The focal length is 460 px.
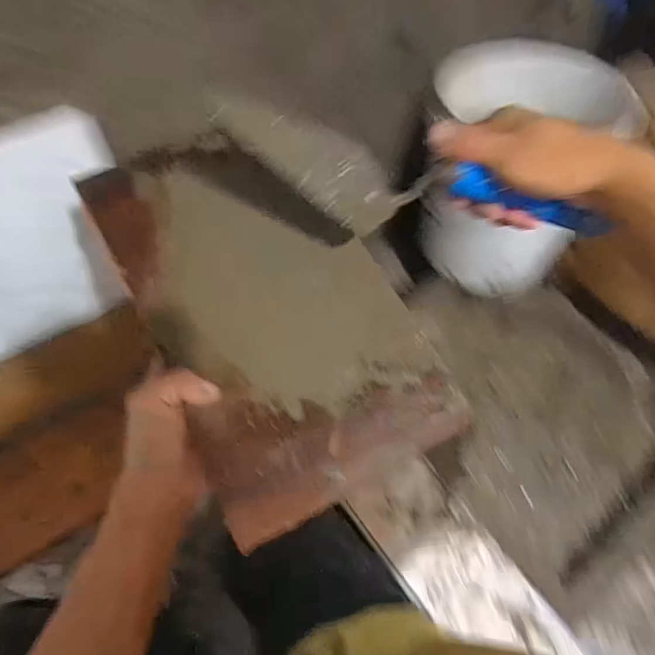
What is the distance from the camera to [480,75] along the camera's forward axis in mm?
775

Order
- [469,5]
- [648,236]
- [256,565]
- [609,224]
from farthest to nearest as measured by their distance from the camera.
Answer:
[469,5] > [256,565] > [609,224] > [648,236]

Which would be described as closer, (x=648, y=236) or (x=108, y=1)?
(x=648, y=236)

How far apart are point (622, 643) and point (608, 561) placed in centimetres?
12.7

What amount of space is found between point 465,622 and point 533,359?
0.49 m

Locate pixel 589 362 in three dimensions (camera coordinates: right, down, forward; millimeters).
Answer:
(513, 72, 923)

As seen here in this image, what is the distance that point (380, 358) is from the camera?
36.6 cm

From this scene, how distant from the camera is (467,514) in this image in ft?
2.32

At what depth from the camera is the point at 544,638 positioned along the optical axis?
0.63m

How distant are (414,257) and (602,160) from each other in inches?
31.04

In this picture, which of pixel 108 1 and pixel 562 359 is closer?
pixel 108 1

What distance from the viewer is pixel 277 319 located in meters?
0.37

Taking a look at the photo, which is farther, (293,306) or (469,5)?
(469,5)

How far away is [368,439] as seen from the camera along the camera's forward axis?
342 millimetres

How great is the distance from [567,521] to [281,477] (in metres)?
0.69

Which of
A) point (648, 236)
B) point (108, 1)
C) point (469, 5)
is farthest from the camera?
point (469, 5)

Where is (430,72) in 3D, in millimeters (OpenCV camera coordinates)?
(159, -394, 751)

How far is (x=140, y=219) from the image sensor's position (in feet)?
1.32

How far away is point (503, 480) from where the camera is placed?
80.6cm

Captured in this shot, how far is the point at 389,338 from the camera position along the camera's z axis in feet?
1.22

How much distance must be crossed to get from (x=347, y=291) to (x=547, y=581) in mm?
675

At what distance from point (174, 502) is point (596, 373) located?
0.86 m

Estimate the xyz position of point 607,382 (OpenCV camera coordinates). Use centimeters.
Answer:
(54.3, 11.0, 91.4)
